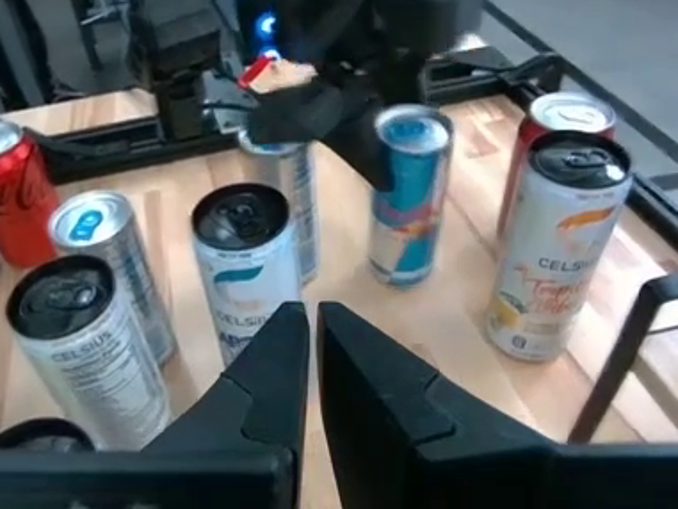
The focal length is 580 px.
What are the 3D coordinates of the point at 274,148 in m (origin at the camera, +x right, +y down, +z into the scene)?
(-0.044, -0.072, 0.386)

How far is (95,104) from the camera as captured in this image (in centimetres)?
70.9

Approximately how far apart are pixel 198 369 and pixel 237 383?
366mm

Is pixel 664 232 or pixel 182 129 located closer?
pixel 664 232

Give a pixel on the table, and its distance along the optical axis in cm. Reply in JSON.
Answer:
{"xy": [337, 330], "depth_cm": 9.1}

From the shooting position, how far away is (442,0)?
29.9cm

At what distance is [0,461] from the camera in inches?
1.32

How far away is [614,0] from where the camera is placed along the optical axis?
9.301 feet

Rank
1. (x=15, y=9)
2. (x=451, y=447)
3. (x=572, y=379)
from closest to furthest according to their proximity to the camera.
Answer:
(x=451, y=447), (x=572, y=379), (x=15, y=9)

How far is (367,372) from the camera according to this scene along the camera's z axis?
7.7cm

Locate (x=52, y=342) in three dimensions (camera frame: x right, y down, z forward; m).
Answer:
(-0.130, 0.040, 0.250)

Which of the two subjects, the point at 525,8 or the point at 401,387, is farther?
the point at 525,8

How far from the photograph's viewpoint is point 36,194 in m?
0.452

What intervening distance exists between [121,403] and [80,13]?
270.3cm

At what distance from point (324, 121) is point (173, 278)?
0.236 metres

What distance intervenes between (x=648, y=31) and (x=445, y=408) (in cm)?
300.4

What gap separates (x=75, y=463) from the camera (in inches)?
1.32

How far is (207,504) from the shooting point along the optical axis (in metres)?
0.034
